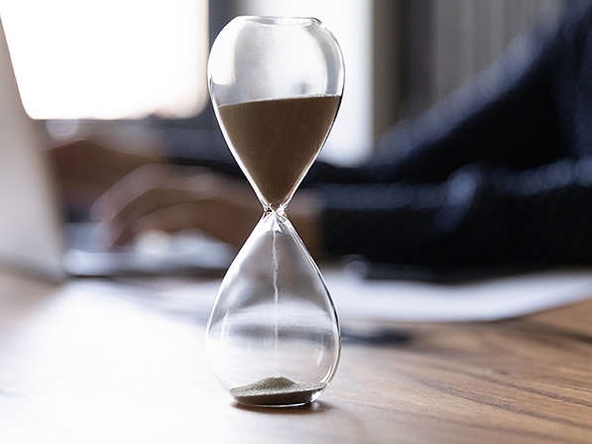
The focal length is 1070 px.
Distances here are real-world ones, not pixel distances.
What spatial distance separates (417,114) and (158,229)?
2183 millimetres

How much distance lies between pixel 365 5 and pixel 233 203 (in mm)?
2143

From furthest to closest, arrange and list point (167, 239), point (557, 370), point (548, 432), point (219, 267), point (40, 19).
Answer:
point (40, 19) > point (167, 239) > point (219, 267) > point (557, 370) > point (548, 432)

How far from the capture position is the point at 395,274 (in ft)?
3.01

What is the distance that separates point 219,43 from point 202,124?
103 inches

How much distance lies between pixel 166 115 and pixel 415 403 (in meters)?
2.61

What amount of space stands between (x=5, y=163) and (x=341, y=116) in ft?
8.03

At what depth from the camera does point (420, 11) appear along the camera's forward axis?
3.14 meters

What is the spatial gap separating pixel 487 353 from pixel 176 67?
2.54 m

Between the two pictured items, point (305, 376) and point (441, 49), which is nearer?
point (305, 376)

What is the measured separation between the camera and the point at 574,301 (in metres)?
0.79

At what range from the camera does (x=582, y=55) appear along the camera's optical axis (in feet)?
5.45

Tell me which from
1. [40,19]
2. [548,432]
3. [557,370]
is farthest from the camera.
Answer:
[40,19]

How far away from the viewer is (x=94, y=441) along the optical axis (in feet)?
1.34

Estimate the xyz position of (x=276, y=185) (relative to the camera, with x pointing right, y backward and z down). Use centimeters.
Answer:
(-1, -48, -2)

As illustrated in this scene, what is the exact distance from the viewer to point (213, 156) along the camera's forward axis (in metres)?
1.55

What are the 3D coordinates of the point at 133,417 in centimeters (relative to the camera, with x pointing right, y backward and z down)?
(-7, -45, 8)

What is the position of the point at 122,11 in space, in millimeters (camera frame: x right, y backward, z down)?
(-474, -2906, -576)

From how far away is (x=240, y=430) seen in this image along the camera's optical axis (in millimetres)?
432

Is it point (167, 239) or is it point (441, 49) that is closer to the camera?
point (167, 239)

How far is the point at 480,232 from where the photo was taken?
1067 millimetres

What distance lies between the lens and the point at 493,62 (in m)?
3.07
